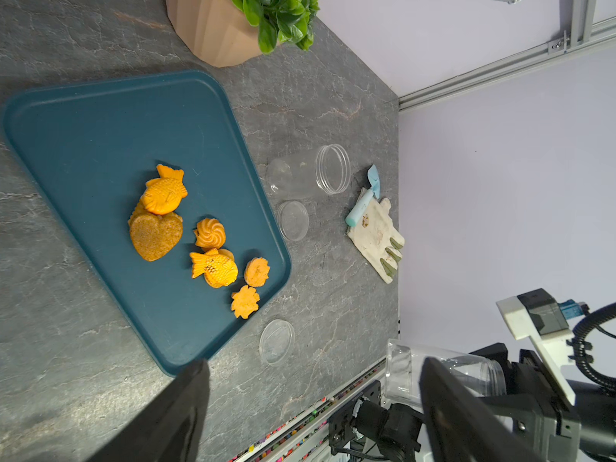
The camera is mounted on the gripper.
Swinging the camera to the right, is the fish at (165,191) lost from view later or earlier than the middle of the current shot? Answer in JSON. -> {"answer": "earlier"}
The teal tray at (91,135) would fall on which page of a book spread, left or right, if the image is printed mirrored? Answer in JSON. -> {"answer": "right"}
Panning which way, right or left, would carry the fish out of view before it ever reaches the centre? Answer in JSON. -> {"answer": "right"}
